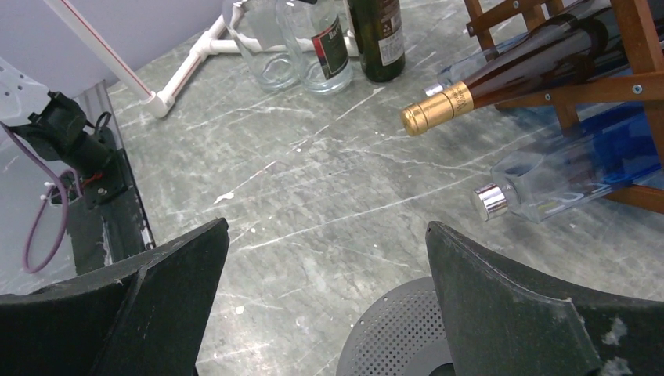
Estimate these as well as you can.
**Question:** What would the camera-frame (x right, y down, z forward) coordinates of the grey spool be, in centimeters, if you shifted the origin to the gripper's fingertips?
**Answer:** [5.4, 11.8, 14.0]

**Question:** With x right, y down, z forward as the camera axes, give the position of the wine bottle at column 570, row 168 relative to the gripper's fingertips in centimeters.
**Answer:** [21.8, -3.5, 15.8]

